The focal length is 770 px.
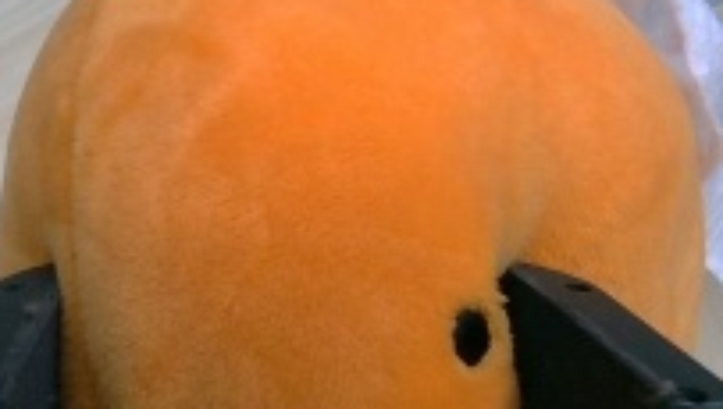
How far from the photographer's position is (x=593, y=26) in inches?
4.07

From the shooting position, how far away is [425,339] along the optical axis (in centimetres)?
8.0

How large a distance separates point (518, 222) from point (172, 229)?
39 mm

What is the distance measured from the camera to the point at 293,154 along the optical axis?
0.078 metres

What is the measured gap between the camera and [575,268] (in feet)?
0.319

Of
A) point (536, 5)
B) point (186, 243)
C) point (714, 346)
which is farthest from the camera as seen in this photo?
point (714, 346)

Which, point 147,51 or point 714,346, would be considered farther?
point 714,346

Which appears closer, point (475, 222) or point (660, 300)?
point (475, 222)

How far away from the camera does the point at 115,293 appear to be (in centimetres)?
7.7

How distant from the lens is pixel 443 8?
9.1 centimetres

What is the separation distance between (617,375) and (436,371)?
1.7 centimetres

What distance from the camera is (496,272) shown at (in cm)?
9.0

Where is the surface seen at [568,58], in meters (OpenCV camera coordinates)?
(0.023, -0.017, 0.098)

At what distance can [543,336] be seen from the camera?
8.4 cm

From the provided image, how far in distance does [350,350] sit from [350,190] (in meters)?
0.016

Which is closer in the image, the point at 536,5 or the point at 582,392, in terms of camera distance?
the point at 582,392

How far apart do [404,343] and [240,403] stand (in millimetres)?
18

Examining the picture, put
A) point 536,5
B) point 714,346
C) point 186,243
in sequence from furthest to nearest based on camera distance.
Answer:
point 714,346
point 536,5
point 186,243

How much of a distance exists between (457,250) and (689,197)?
0.128 feet

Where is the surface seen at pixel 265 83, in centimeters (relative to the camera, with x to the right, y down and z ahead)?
(-1.0, -1.2, 7.9)

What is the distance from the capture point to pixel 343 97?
0.080 metres

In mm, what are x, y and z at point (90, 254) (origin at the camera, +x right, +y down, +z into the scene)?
(-29, 5, 78)
